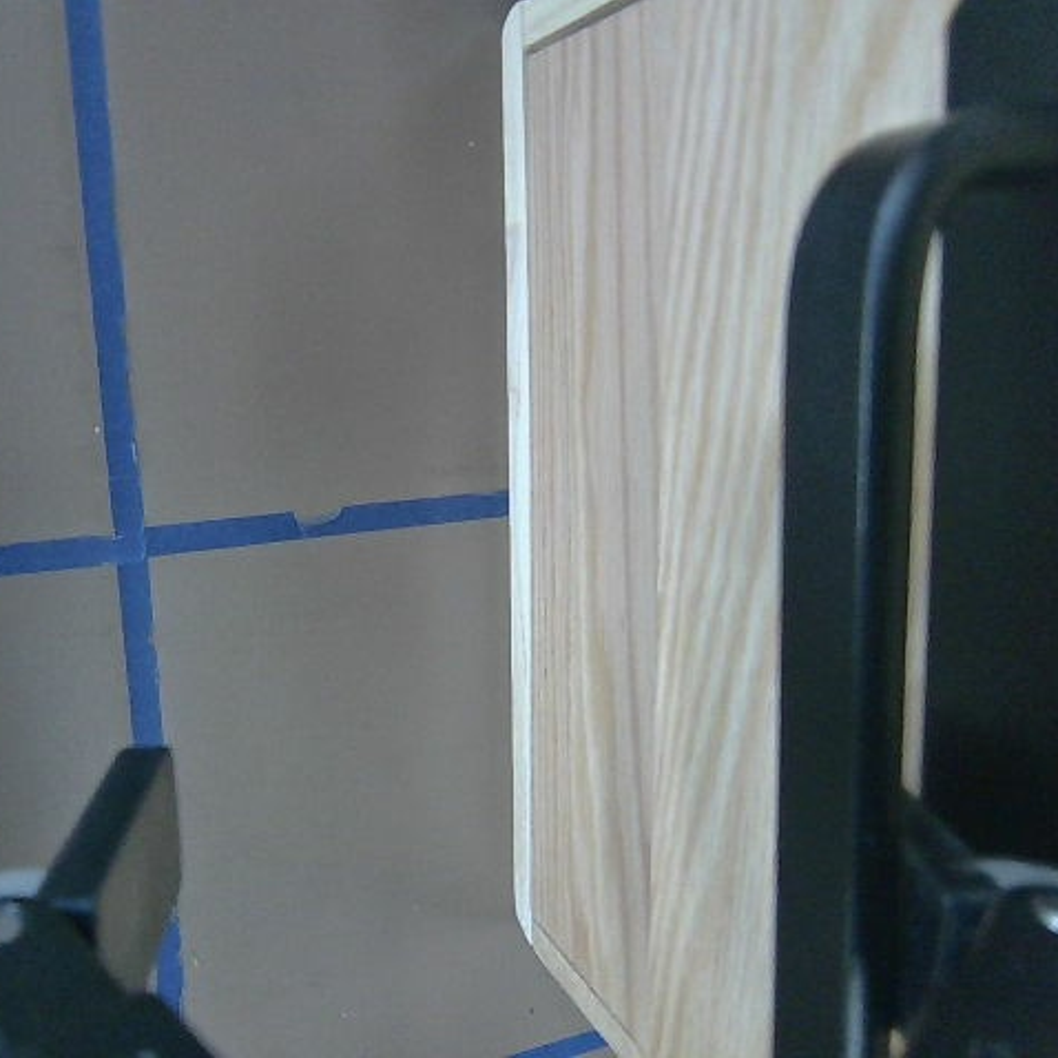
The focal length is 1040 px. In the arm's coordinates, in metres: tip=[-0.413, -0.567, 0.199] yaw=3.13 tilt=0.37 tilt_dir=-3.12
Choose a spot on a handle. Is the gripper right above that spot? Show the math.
Handle: at (882, 206)
Going straight down, the gripper lands at: (240, 535)
Gap right in the image ≈ 0.028 m
Gap up in the image ≈ 0.079 m
Image right, in the arm's axes = (cos(yaw), sin(yaw)) = (cos(3.13), sin(3.13)) = (-1.000, 0.012)
Image up, in the arm's axes = (-sin(yaw), cos(yaw)) = (-0.012, -1.000)
Move = gap right · image right + gap up · image up = 0.028 · (-1.000, 0.012) + 0.079 · (-0.012, -1.000) = (-0.029, -0.079) m
New position = tip + move = (-0.413, -0.567) + (-0.029, -0.079) = (-0.442, -0.646) m
Distance to move = √((-0.029)² + (-0.079)²) = 0.084 m
Lined up (within 0.02 m)? 0.084 ≥ 0.02, so no
